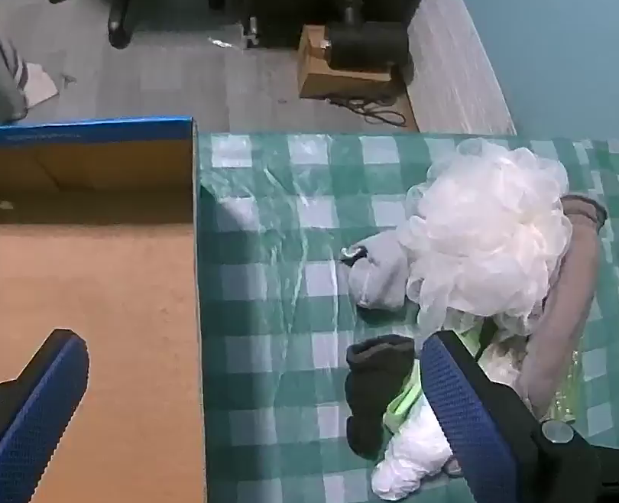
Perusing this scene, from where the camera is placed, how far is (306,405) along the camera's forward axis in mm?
371

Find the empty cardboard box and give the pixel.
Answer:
[72,295]

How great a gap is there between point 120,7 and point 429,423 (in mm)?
1346

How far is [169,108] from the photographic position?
1.199 meters

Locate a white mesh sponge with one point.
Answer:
(492, 234)

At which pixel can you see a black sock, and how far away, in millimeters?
[374,391], 348 millimeters

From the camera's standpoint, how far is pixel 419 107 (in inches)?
49.77

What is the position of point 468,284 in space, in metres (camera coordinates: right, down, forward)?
(0.112, 0.025, 0.316)

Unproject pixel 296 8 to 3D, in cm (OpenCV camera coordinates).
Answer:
(-2.1, -65.8, 115.6)

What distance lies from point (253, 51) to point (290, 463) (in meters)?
1.225

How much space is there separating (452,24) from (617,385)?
2.991 feet

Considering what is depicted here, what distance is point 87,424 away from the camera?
1.075 ft

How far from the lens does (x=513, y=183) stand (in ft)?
1.102

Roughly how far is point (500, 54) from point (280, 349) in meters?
0.802

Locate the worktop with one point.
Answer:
[278,326]

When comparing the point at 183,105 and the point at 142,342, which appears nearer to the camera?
the point at 142,342

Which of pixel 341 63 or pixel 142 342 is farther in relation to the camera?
pixel 341 63

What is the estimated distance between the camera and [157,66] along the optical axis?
1.231 m

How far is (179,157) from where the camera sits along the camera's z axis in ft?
1.104

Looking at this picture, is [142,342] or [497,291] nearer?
[497,291]

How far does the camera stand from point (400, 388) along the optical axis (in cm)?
35.3
